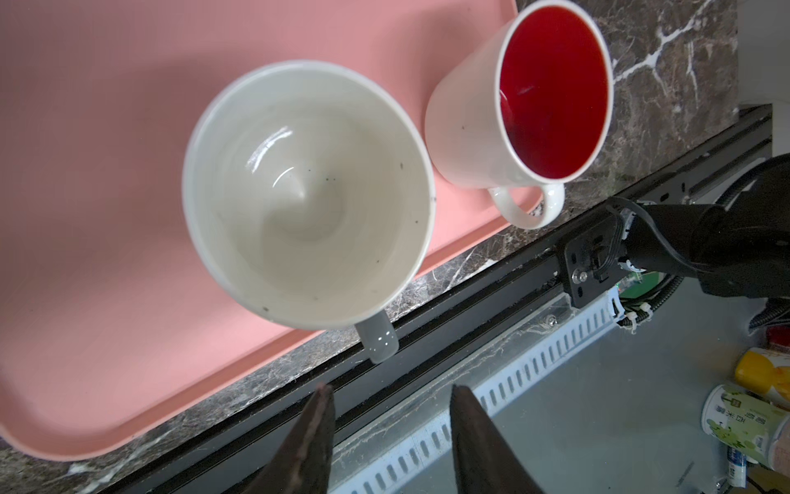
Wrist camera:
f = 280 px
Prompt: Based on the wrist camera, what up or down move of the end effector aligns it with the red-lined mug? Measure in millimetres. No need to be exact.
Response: up 82

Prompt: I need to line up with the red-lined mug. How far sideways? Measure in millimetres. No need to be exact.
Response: right 99

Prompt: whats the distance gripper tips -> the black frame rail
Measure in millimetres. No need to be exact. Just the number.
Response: 165

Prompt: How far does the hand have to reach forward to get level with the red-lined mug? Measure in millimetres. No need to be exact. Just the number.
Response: 166

